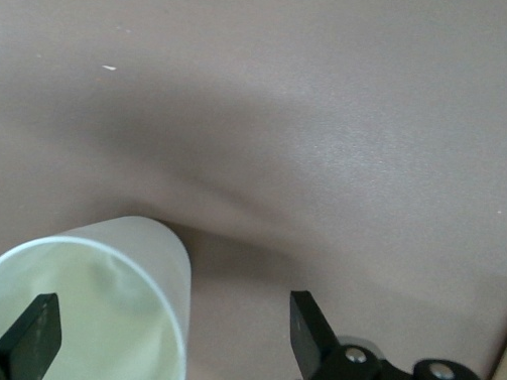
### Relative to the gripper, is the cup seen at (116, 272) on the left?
yes

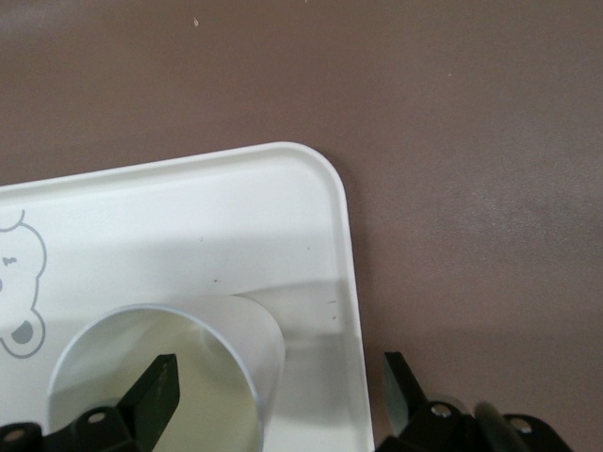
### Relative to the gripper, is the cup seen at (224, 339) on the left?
yes

